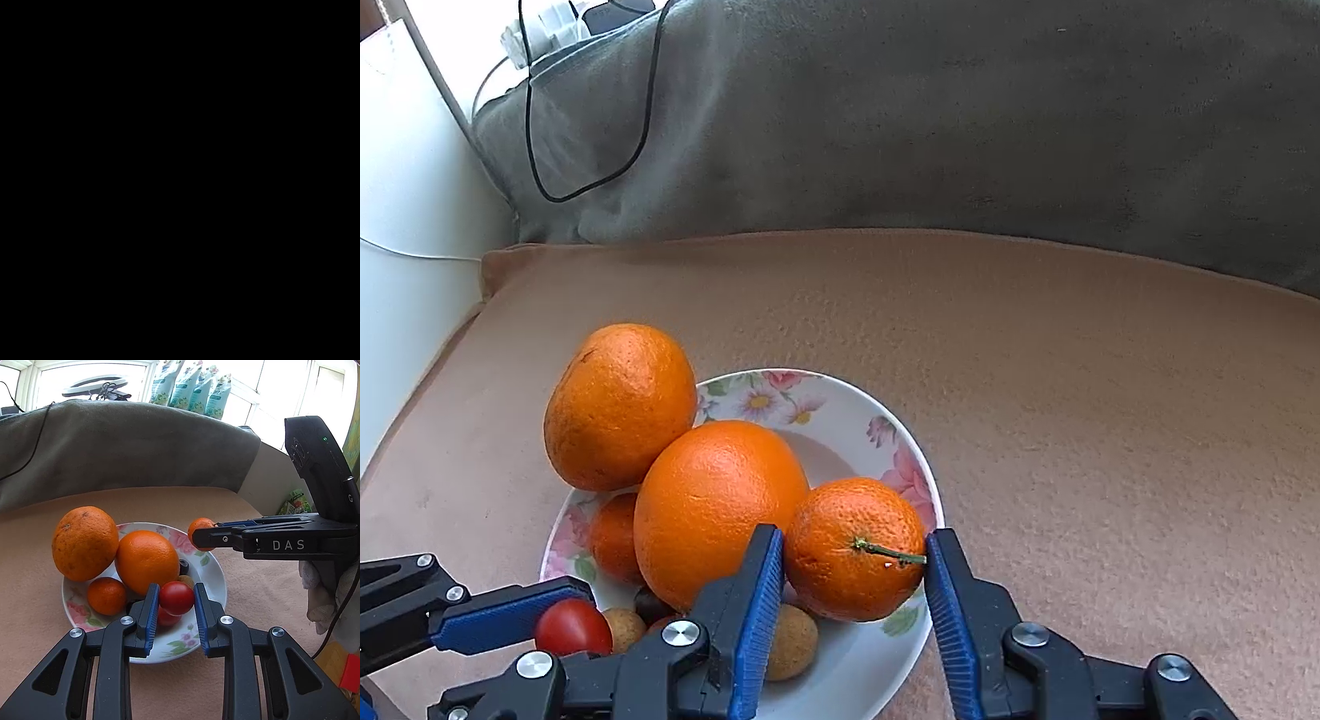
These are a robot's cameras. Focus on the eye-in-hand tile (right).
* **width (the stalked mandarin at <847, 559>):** 3.3 centimeters
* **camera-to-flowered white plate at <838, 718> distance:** 13.0 centimeters
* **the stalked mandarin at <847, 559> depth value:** 10.9 centimeters
